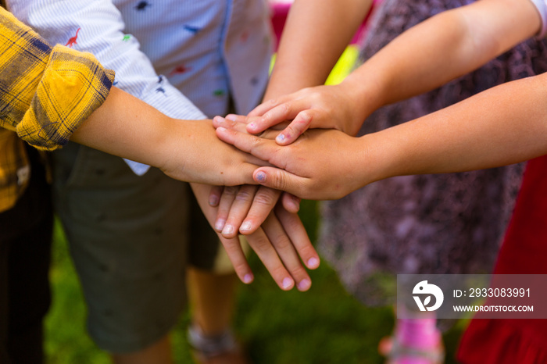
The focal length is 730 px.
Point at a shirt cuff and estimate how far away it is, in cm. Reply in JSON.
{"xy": [64, 98], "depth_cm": 67.5}
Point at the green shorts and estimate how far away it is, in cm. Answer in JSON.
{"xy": [129, 244], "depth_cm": 91.7}
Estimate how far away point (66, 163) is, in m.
0.860
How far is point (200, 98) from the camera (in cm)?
91.1
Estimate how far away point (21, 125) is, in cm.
67.4
